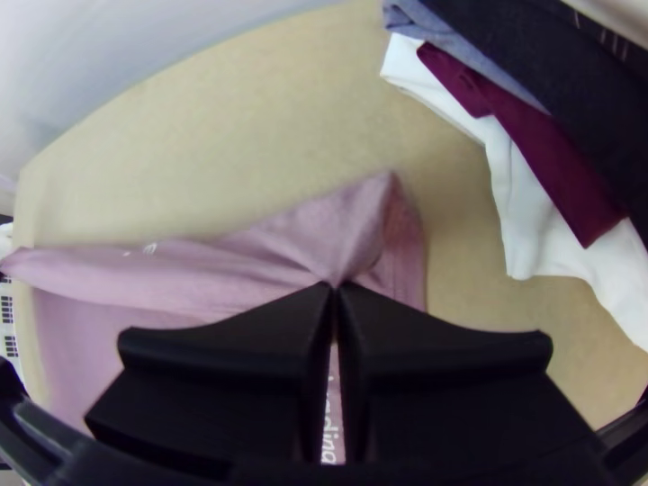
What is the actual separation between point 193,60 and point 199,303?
24.9 centimetres

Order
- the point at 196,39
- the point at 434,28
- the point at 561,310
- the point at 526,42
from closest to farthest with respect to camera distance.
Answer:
the point at 526,42, the point at 434,28, the point at 561,310, the point at 196,39

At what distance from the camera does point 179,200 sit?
9.90 inches

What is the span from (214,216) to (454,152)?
18.5cm

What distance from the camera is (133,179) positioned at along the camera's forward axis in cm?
27.9

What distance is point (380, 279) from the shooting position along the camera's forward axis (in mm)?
179

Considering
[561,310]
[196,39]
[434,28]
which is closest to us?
[434,28]

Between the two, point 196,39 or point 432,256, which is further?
point 196,39

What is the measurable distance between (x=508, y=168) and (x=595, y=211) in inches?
2.11

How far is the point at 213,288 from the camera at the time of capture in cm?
21.5

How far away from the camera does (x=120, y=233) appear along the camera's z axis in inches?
11.00

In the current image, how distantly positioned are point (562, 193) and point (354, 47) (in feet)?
0.617

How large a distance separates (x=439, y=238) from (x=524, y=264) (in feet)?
0.187

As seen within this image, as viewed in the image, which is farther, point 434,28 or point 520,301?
point 520,301

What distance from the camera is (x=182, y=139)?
25.8cm

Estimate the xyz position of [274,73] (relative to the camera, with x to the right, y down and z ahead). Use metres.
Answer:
(-0.044, -0.142, 0.231)

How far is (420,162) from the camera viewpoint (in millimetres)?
188

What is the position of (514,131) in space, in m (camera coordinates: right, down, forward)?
(0.091, -0.051, 0.120)

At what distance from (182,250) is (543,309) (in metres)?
0.266

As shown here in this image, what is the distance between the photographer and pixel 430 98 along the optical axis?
164mm

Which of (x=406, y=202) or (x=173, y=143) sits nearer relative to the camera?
(x=406, y=202)

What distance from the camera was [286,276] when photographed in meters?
0.201

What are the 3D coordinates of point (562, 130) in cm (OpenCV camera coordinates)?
(10.8, -4.8, 10.2)
